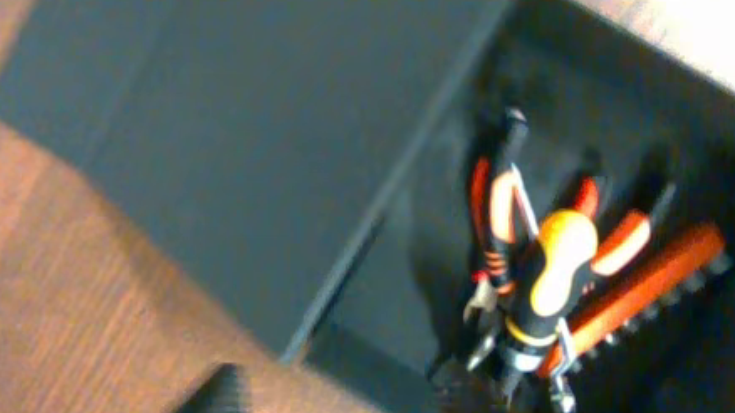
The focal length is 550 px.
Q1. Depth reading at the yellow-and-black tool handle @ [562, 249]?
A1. 0.248m.

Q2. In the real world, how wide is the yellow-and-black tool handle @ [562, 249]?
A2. 0.027m.

